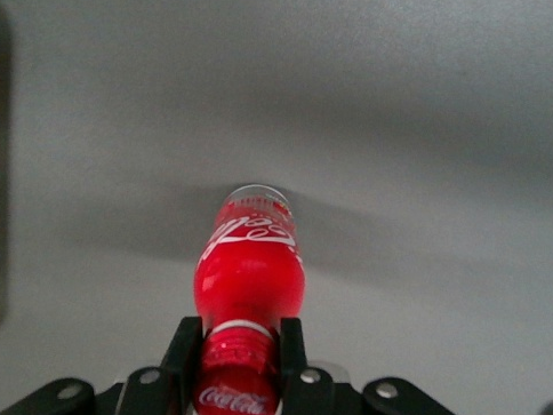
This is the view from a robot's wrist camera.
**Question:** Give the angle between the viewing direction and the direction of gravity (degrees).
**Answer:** 17°.

